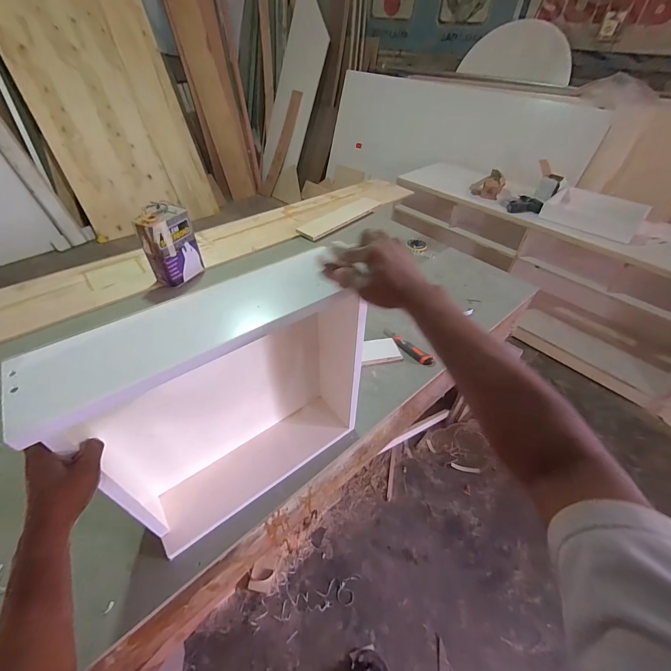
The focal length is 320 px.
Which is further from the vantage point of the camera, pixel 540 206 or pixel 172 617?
pixel 540 206

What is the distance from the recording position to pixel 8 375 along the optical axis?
13.71 inches

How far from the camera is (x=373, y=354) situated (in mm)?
980

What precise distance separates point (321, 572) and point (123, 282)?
1.388m

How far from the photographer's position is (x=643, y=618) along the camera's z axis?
0.171m

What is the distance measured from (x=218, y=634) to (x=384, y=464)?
914 millimetres

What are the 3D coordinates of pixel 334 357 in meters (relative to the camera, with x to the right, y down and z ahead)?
(-0.002, 0.054, 0.776)

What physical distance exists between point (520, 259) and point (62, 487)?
2.347 m

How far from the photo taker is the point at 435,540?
139.1 centimetres

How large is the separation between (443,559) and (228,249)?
1.628 m

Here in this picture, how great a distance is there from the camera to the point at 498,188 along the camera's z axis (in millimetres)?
2100

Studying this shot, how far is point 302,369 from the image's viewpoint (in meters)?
0.736

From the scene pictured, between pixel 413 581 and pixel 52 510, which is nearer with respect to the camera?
pixel 52 510

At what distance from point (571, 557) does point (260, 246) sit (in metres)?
1.448

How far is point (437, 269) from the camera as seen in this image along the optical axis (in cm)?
140.6

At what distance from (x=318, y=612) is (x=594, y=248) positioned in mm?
2215

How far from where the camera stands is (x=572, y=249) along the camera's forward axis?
1852 mm

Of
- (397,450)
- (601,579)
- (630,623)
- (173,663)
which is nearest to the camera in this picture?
(630,623)

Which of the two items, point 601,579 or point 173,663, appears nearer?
point 601,579

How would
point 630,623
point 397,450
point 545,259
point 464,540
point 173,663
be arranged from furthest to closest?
point 545,259 → point 397,450 → point 464,540 → point 173,663 → point 630,623

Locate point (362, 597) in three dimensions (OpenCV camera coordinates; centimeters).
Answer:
(10.5, 100.9, 123.4)

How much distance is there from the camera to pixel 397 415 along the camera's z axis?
921mm

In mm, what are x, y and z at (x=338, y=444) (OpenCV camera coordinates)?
(6, 258, 758)
